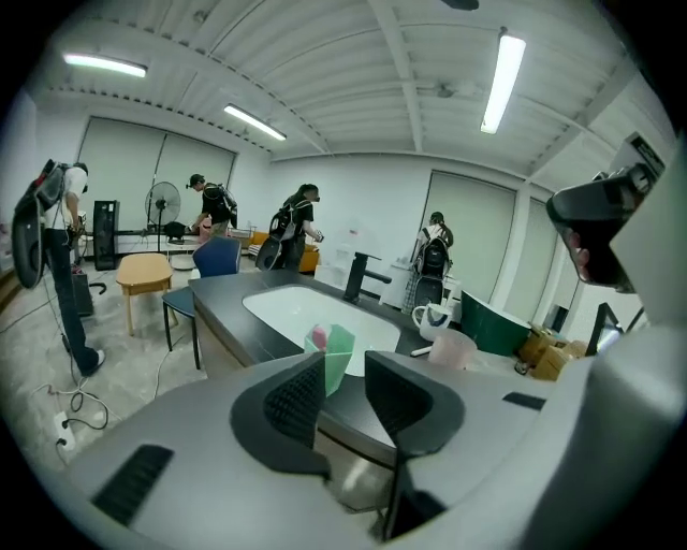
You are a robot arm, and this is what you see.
1. How far from the camera would you say the spot at (254,168) is?
3.46m
2. Camera-to-black faucet at (360,276) range?
0.58m
3. From where this photo was taken, how far away is the white sink at (312,315)?
0.51m
4. the spot at (473,241) vs the spot at (243,174), which is further away
the spot at (243,174)
5. So how far is the white sink at (312,315) from the spot at (473,241)?
3.02m
